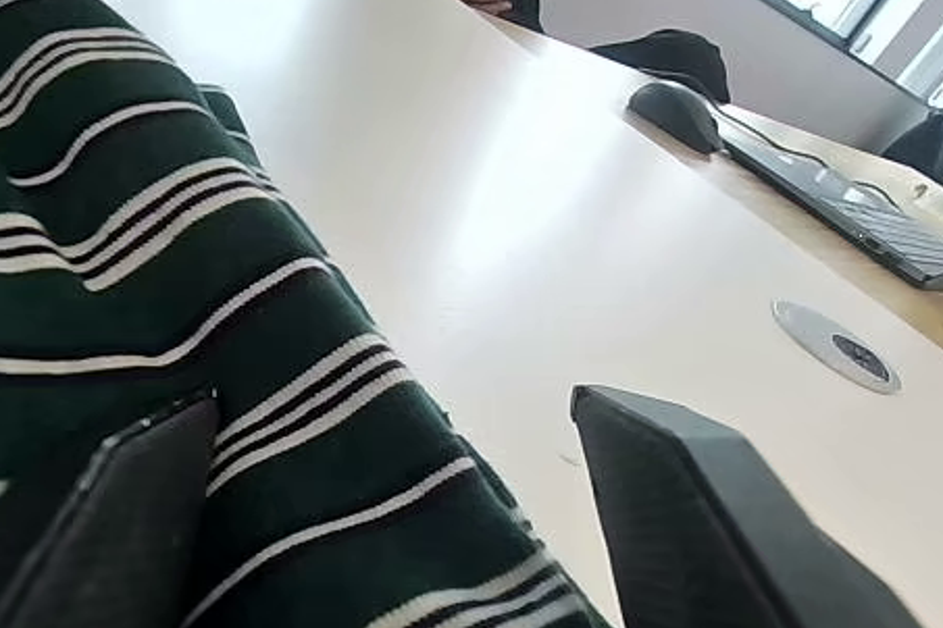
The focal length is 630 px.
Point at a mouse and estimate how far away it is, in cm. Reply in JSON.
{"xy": [660, 102], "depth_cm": 62.1}
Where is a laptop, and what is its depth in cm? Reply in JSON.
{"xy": [894, 238], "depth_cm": 53.1}
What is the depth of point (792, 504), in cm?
6.5
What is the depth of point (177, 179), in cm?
12.5
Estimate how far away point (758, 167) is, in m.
0.59
